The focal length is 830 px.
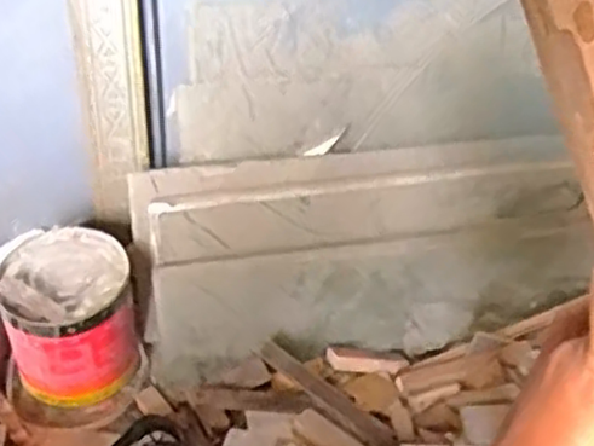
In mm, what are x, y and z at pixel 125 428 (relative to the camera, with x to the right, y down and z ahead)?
(-198, 236, 972)

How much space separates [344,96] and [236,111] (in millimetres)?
140

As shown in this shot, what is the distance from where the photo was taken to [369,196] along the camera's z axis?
108.1 centimetres

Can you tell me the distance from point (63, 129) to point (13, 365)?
316 millimetres

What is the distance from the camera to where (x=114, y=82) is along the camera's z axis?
3.249 feet

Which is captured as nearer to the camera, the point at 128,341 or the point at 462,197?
the point at 128,341

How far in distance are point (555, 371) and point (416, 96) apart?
744mm

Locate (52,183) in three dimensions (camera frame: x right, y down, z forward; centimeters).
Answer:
(-33.8, -5.5, 114.9)

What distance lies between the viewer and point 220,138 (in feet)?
3.531

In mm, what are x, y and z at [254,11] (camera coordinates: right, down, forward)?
(-52, -259, 1005)

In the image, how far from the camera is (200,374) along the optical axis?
1044 mm

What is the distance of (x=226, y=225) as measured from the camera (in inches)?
41.52

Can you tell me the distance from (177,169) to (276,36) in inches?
8.11

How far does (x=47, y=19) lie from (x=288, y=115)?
32.5 centimetres

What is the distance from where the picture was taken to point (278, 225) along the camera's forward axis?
106.9cm

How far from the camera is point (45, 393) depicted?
101.3 centimetres

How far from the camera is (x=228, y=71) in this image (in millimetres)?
1040

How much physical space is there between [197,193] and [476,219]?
37.0 cm

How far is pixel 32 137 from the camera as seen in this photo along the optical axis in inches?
42.86
